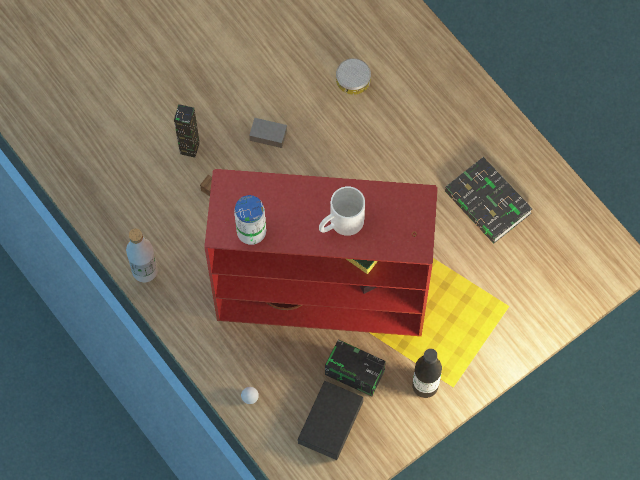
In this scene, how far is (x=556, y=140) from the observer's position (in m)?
5.467

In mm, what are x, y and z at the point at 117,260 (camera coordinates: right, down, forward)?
(-475, 48, 4401)

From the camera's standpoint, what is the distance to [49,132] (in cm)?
451.9

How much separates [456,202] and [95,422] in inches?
52.28

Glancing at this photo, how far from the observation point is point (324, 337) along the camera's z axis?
14.211ft

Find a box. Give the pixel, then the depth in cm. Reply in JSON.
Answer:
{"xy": [330, 420], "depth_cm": 421.8}

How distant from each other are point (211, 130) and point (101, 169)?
280 mm

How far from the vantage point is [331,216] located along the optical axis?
382.5cm

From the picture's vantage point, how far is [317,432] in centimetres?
420.8

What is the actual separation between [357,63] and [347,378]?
801 millimetres

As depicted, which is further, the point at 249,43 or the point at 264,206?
the point at 249,43

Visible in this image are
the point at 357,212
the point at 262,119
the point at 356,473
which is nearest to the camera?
the point at 357,212

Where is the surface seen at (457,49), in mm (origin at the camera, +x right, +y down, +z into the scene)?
(337, -466, 4595)

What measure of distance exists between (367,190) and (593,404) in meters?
1.513

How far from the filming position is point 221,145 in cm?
450.5

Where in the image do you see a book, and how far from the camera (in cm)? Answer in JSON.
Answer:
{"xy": [488, 200], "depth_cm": 442.0}

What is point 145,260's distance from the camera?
4.255 meters

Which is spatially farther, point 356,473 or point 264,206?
point 356,473

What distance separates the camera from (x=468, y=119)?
14.855ft
